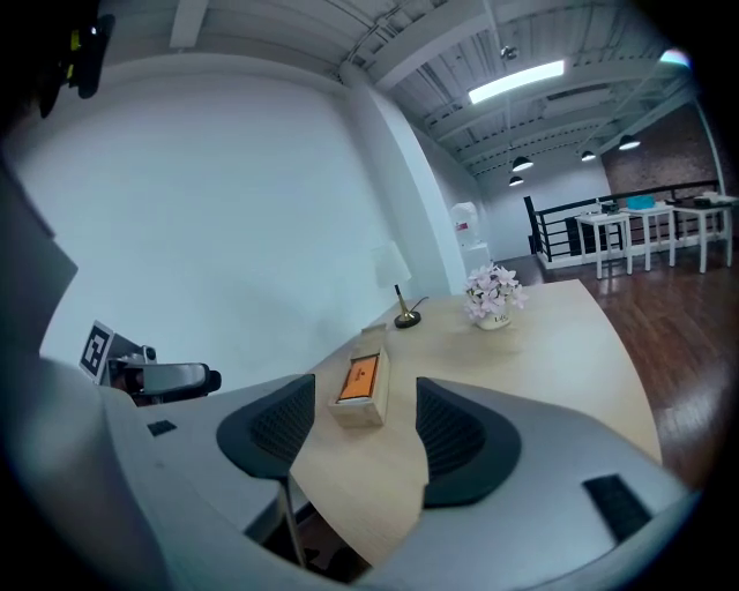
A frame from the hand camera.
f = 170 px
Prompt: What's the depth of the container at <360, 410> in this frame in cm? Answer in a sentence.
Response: I'd estimate 33.2 cm.

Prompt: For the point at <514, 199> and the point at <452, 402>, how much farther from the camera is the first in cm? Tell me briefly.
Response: Roughly 352.8 cm farther from the camera.

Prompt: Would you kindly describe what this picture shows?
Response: A gripper is positioned over a pale wooden table holding a box with an orange item inside, a lamp and a pot of flowers, in a large room with white walls and a dark wood floor.

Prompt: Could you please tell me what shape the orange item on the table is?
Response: The orange item is rectangular.

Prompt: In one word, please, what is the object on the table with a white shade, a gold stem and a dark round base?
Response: Lamp

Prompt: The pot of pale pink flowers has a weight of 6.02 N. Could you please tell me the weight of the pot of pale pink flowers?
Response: It is 6.02 N.

